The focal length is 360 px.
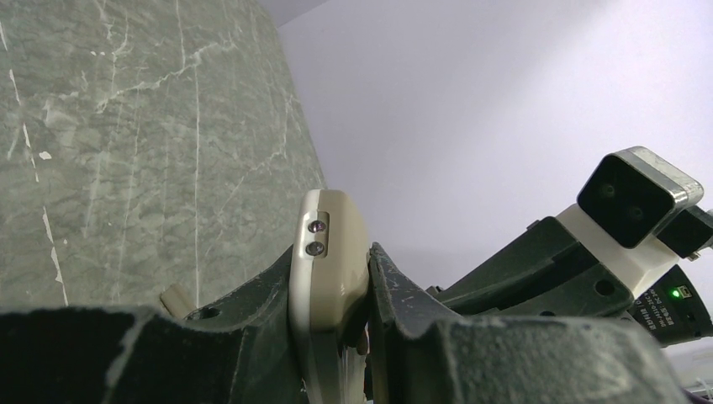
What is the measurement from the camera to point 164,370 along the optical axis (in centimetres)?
3.8

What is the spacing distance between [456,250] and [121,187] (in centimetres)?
63.5

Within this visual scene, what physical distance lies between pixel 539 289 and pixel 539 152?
2.069 feet

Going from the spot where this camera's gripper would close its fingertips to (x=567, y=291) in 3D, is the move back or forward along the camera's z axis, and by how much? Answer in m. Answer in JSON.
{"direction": "forward", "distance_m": 0.029}

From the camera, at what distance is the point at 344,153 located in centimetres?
84.1

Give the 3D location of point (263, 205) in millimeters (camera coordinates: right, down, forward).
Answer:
(-128, 2, 505)

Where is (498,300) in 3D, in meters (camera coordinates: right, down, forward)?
(0.072, 0.048, 0.181)

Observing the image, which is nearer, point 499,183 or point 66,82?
point 66,82

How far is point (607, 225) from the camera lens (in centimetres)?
19.1

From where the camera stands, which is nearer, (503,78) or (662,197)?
(662,197)

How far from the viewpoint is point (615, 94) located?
2.301 ft

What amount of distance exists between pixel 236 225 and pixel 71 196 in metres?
0.188

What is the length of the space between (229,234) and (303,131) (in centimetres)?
42.6

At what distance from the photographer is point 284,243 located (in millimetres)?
528

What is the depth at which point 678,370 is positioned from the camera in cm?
67.0

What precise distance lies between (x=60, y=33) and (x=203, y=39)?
241 mm

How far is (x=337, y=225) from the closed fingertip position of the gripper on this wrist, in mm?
45

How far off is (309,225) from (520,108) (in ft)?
2.489

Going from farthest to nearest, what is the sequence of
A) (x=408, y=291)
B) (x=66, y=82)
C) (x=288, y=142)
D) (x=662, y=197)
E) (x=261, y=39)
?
(x=261, y=39) → (x=288, y=142) → (x=66, y=82) → (x=662, y=197) → (x=408, y=291)

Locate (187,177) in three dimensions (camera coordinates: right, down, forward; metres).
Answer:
(-0.174, -0.028, 0.375)

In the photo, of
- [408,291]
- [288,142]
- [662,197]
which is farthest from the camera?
[288,142]

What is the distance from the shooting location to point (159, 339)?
3.7cm

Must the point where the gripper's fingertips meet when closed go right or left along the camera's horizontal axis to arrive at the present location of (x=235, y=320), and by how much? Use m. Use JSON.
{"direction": "left", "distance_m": 0.018}

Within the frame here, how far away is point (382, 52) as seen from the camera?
828mm

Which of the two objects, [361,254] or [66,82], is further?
[66,82]

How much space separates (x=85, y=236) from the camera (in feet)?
0.820

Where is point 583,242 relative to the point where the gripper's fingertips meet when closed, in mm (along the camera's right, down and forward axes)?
(127, 3, 42)
